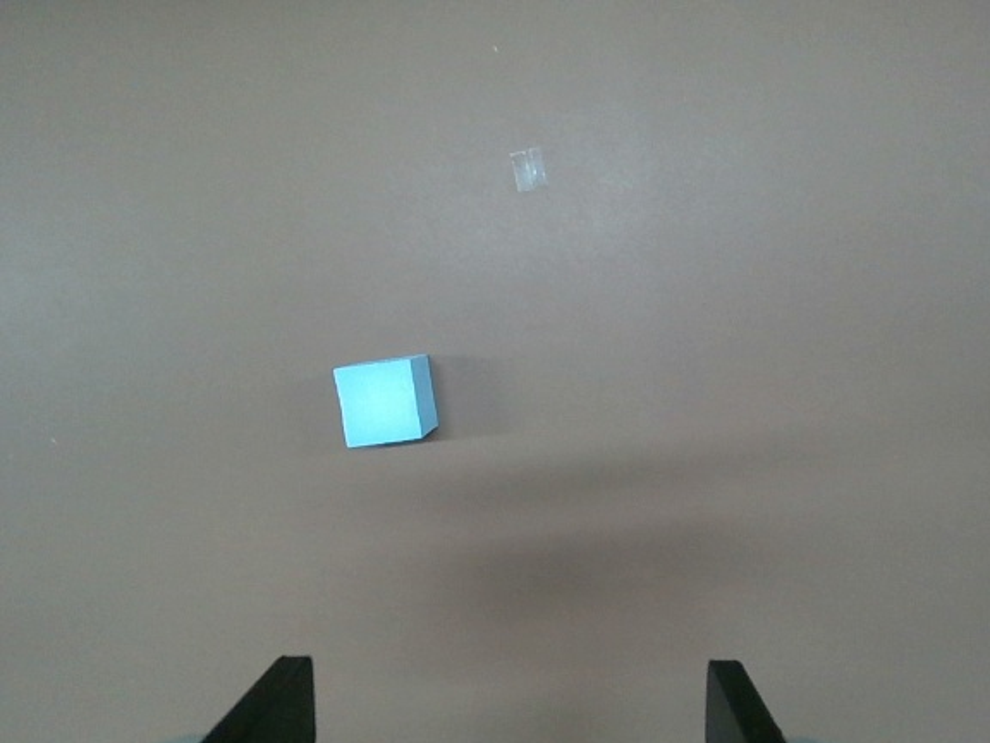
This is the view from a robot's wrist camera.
Say whether the arm needs to shift left or right to align with the blue block. Answer: Left
How far does the camera sit from the blue block? I need it in cm. Answer: 49.6cm
Looking through the gripper camera, what's the vertical distance between the gripper's aim line and the blue block? I need it in cm. Answer: Up by 5.1cm
